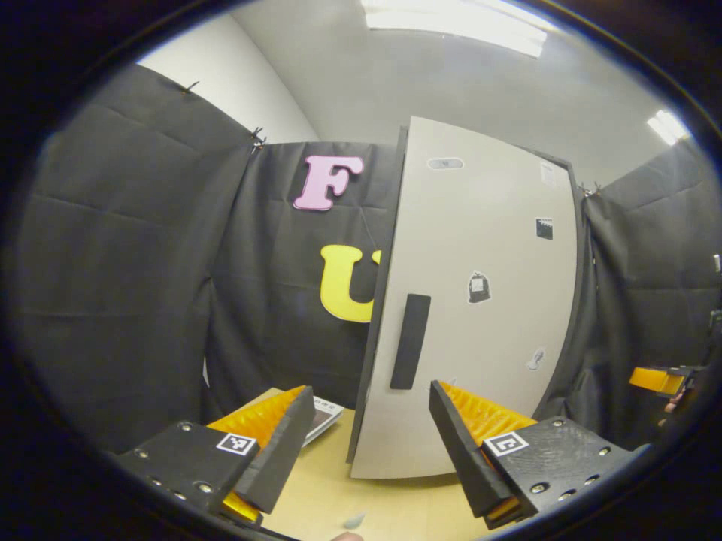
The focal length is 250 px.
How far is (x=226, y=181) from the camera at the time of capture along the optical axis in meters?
0.95

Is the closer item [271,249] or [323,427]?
[323,427]

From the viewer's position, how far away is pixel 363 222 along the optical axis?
0.93 m

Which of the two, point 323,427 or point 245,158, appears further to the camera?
point 245,158

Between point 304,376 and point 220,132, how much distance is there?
4.624 feet

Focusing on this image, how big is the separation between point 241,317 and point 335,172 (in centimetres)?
81.7

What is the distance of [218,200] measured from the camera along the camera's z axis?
915mm

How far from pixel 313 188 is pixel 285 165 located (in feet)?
0.72

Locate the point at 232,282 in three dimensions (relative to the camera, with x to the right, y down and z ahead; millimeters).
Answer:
(-543, 58, 916)

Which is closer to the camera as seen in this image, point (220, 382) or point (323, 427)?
point (323, 427)

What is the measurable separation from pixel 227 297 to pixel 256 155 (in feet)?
2.63

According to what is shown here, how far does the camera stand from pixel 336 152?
990 mm

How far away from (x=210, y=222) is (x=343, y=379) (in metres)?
0.93

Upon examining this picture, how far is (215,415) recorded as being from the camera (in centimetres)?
69.3

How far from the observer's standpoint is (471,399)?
11.0 cm

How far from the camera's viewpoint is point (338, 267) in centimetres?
90.3

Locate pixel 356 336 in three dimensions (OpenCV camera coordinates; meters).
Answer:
(-0.016, 0.277, 0.853)

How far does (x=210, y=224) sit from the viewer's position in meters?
0.89

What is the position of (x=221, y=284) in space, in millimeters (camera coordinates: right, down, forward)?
(-607, 67, 921)

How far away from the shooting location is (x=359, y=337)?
0.85 m

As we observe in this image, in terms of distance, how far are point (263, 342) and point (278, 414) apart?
920 millimetres
